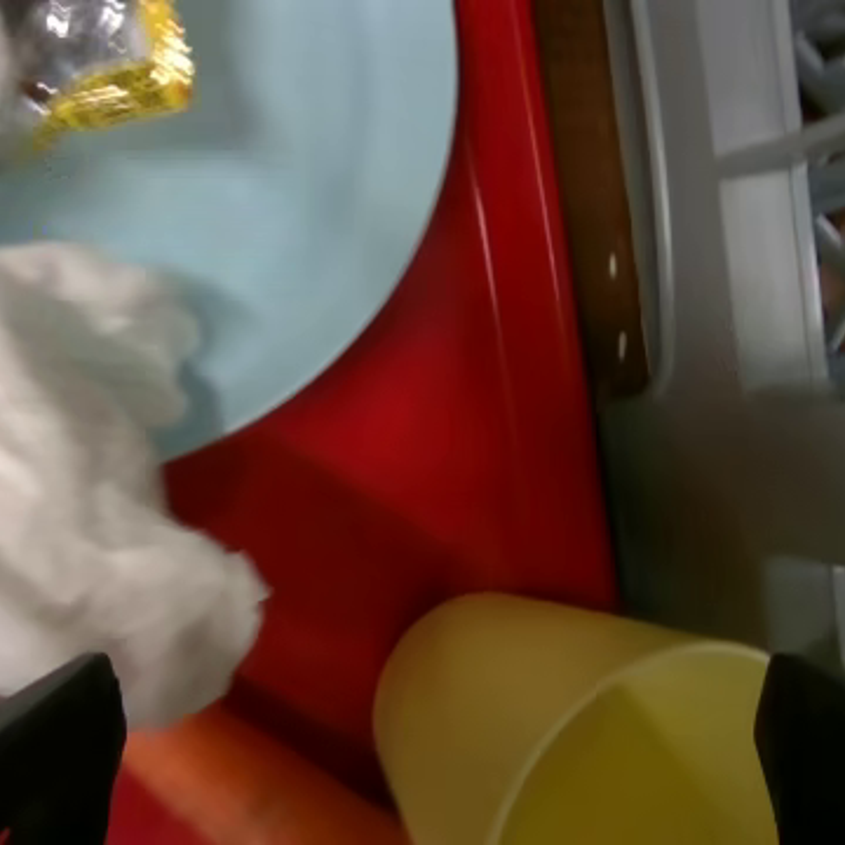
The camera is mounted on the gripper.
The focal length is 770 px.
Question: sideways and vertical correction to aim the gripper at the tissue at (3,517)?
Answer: Left 6.9 centimetres, then up 0.6 centimetres.

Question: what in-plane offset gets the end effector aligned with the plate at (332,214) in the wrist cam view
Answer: Left 2.7 centimetres, then up 3.7 centimetres.

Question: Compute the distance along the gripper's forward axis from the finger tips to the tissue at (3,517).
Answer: Roughly 3.0 centimetres.

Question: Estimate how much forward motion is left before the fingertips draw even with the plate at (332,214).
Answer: Roughly 11.3 centimetres.

